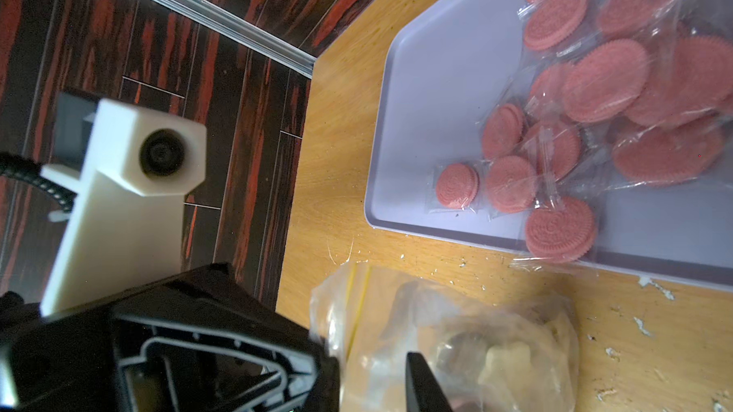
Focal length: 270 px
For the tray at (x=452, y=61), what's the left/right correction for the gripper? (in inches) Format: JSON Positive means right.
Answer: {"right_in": 3.8}
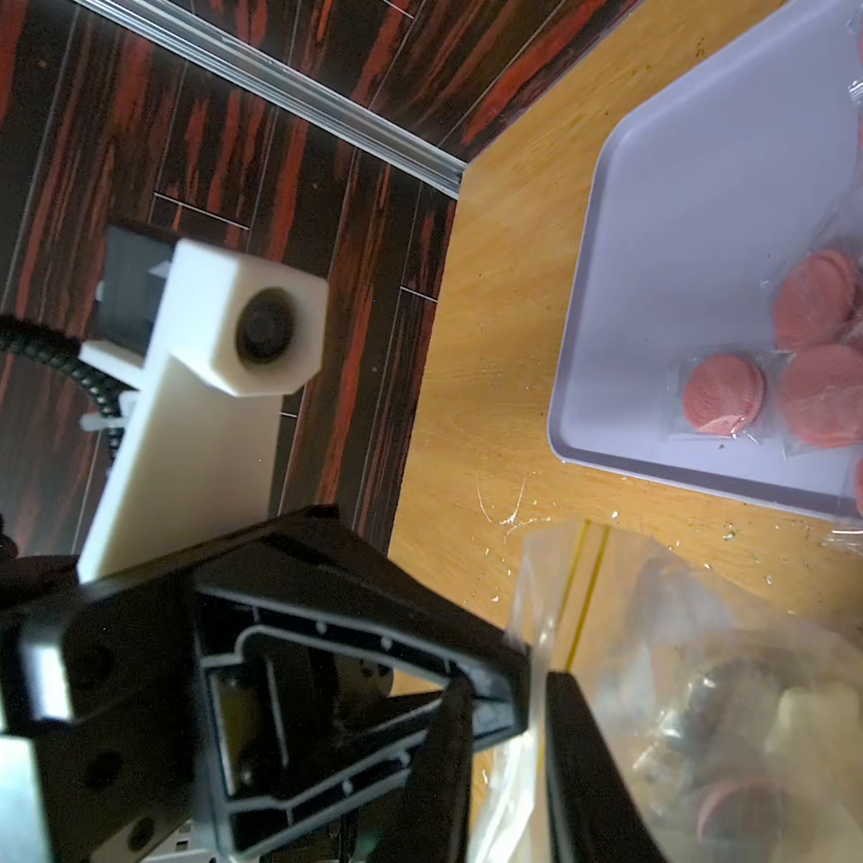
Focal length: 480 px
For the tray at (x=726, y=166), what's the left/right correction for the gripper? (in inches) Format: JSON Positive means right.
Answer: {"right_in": 5.7}
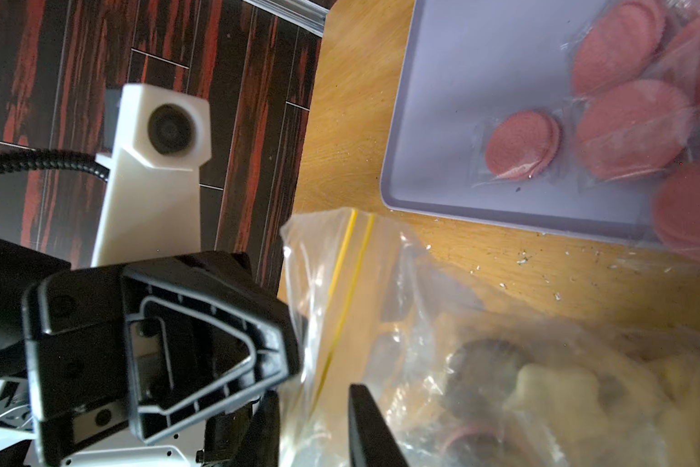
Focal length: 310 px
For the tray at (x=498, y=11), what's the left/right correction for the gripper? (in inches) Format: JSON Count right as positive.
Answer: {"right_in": 6.1}
